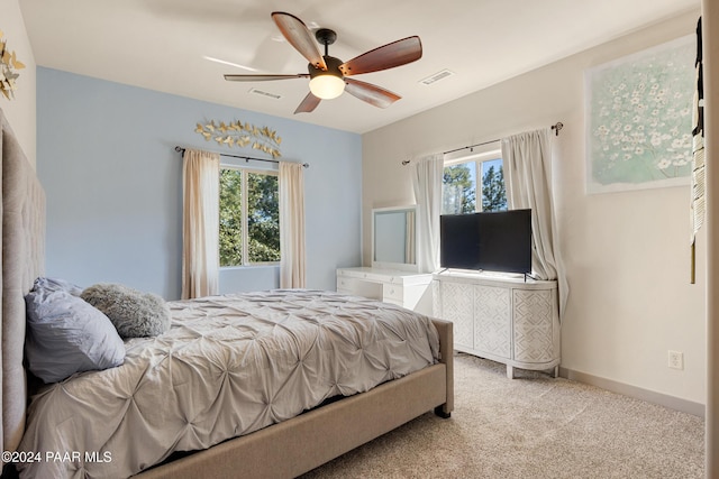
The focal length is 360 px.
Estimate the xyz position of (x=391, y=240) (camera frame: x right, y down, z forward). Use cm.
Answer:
(44, 2, 488)

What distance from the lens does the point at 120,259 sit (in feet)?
11.8

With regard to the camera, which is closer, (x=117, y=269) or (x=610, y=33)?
(x=610, y=33)

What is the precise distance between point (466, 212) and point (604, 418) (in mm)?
2228

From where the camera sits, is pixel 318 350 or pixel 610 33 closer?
pixel 318 350

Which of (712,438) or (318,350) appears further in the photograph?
(318,350)

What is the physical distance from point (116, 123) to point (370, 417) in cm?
366

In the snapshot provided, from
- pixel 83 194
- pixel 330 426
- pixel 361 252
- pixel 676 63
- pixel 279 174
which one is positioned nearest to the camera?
pixel 330 426

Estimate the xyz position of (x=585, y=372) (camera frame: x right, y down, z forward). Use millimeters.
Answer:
(1914, 1130, 3012)

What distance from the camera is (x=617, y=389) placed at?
2814 mm

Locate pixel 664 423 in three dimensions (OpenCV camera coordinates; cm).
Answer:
(201, 121, 234)

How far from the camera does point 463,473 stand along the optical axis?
1.85 m

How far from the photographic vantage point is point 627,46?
9.08 feet

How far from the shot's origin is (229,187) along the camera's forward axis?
173 inches

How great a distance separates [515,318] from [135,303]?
2.84m

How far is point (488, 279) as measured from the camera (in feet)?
10.9

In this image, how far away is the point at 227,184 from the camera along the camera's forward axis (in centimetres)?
437

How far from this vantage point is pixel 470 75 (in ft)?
11.3

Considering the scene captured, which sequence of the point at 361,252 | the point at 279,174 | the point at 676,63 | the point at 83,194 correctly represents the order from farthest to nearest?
the point at 361,252, the point at 279,174, the point at 83,194, the point at 676,63

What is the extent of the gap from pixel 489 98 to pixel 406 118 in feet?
4.12

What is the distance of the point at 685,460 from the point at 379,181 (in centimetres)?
410

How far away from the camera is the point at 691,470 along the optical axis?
1854 millimetres

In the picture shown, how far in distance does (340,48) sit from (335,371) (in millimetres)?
2526
